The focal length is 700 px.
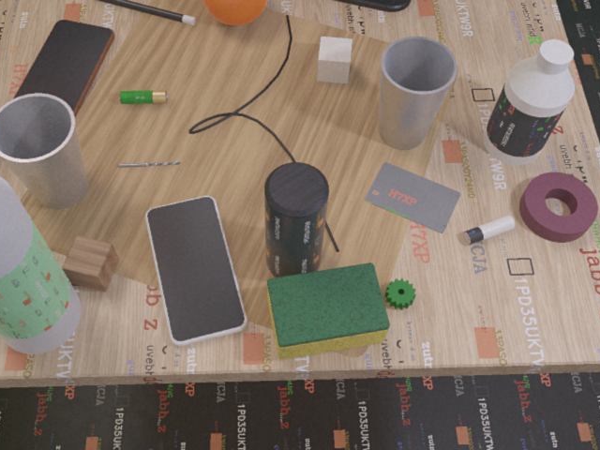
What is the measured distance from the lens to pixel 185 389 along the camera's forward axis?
1.314 meters

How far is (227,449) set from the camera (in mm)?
1263

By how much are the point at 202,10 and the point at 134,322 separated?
1.323 feet

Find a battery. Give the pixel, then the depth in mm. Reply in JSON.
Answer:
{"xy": [143, 97], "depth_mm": 760}

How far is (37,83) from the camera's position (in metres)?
0.770

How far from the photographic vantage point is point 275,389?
1320 mm

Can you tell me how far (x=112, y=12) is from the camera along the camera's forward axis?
83.8 centimetres

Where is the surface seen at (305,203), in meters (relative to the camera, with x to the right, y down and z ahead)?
(0.004, -0.017, 0.558)

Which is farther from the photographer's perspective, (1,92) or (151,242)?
(1,92)

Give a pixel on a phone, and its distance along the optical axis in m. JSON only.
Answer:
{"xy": [68, 62], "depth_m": 0.787}

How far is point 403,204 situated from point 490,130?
12.3 cm

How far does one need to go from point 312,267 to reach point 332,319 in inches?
2.40

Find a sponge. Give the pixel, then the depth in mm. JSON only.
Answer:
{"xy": [326, 310], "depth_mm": 614}

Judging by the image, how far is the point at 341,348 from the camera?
63.4 centimetres

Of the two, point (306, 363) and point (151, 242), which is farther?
point (151, 242)

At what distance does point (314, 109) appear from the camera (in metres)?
0.774

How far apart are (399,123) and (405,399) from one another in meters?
0.755

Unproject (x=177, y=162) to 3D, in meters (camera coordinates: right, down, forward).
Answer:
(-0.128, -0.065, 0.730)

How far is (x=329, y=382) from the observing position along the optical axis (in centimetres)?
132.9
